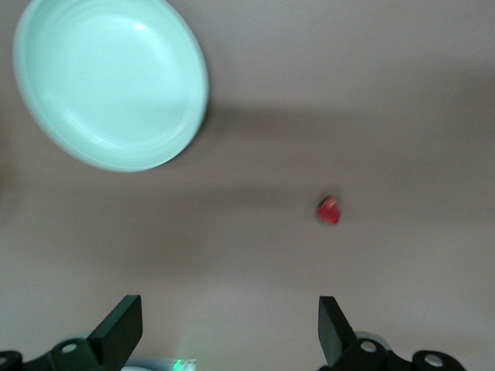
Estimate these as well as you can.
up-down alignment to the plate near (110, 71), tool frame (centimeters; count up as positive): 18
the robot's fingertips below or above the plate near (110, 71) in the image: below
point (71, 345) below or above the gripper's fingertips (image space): below
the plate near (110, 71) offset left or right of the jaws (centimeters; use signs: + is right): -14
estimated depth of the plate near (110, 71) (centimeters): 33
